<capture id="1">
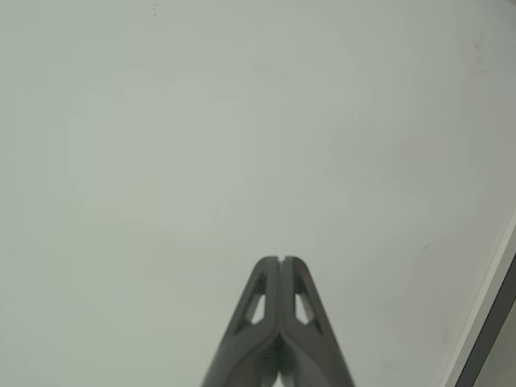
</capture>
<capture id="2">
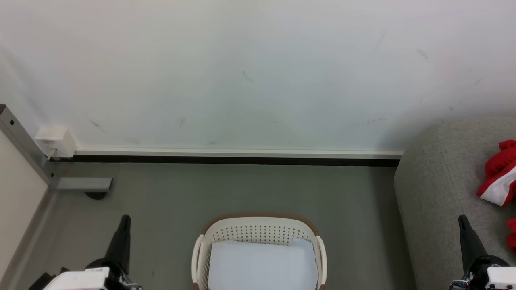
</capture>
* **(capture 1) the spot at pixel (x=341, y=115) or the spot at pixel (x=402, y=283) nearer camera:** The spot at pixel (x=341, y=115)
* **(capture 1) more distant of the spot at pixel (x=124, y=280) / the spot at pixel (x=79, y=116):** The spot at pixel (x=124, y=280)
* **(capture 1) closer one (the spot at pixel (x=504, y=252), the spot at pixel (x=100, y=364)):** The spot at pixel (x=504, y=252)
